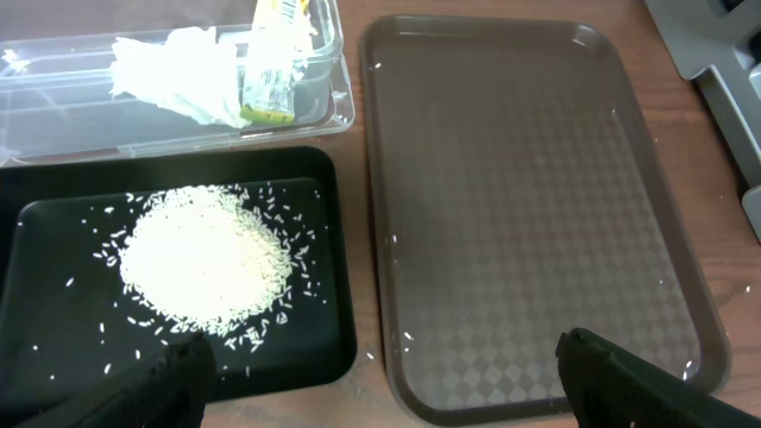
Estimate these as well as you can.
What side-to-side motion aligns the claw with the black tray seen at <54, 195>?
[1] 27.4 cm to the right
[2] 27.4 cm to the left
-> [2]
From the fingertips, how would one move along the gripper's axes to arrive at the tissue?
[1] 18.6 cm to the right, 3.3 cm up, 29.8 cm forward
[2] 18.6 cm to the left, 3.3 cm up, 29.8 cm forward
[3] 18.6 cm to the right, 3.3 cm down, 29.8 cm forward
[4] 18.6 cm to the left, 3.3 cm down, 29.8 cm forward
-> [2]
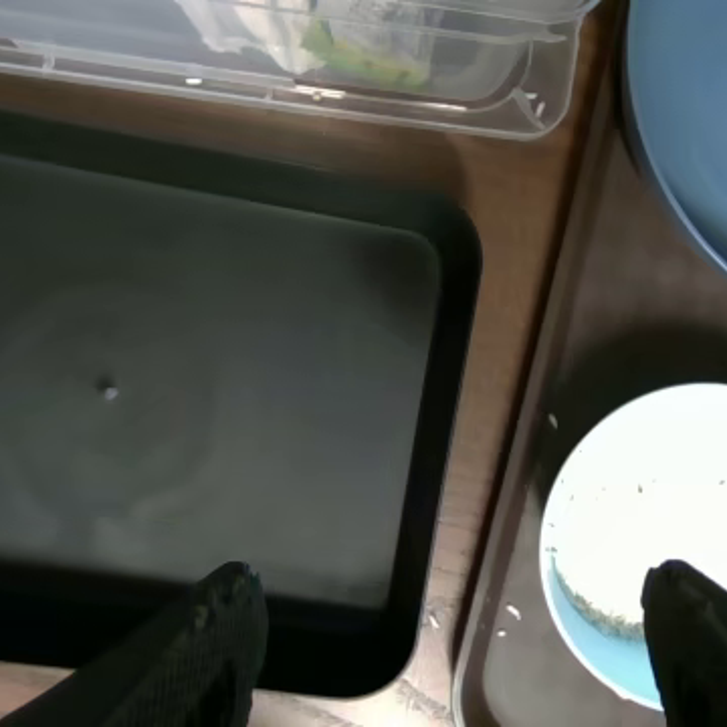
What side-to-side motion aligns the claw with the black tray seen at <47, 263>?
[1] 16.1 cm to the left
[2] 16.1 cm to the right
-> [1]
